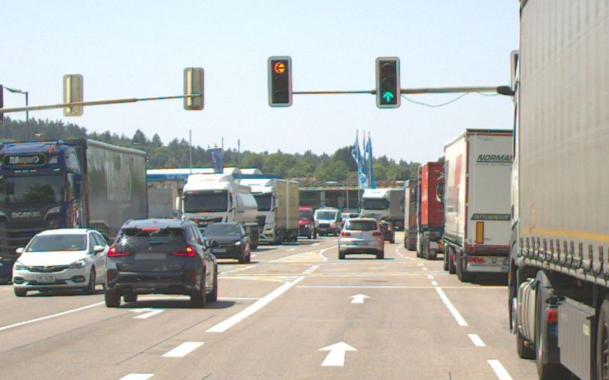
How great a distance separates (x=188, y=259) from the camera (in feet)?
132

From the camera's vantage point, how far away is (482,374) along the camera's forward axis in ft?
73.6

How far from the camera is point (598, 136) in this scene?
17.6 m

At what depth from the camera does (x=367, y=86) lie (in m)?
60.1

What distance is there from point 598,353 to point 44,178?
4746cm

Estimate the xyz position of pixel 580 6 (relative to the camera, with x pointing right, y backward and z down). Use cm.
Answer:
(241, -1932, -159)

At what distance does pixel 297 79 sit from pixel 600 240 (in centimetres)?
4316

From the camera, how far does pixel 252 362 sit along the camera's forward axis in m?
23.9

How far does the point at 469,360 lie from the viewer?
24.7 metres

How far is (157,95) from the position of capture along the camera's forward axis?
70.5 m

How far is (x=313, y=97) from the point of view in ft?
197

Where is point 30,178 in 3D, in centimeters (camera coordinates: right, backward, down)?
(-793, -6421, -34)

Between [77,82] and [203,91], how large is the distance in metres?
4.40

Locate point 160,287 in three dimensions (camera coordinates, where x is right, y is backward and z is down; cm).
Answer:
(-264, -4064, 178)

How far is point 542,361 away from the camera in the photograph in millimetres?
24606

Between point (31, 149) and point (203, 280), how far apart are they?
74.6 ft
